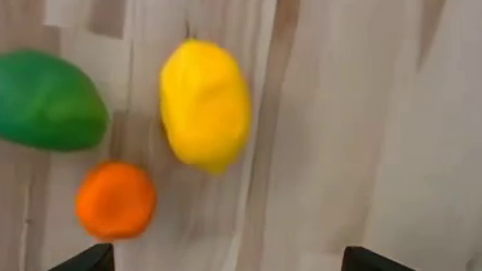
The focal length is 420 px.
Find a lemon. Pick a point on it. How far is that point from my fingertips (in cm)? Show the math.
Where the fingertips would meet: pixel (238, 266), depth ≈ 11.0 cm
Lemon: pixel (206, 98), depth ≈ 20.9 cm
Forward = object depth - fingertip depth = 20.9 - 11.0 = 9.9 cm
Right of the fingertips ≈ -0.7 cm
Down from the fingertips ≈ -6.6 cm
Straight-line distance = sqrt(forward^2 + right^2 + down^2) = sqrt(9.9^2 + (-0.7)^2 + (-6.6)^2) = 11.9 cm
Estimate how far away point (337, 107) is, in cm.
27.0
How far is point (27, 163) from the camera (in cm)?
23.7
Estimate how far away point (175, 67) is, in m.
0.214
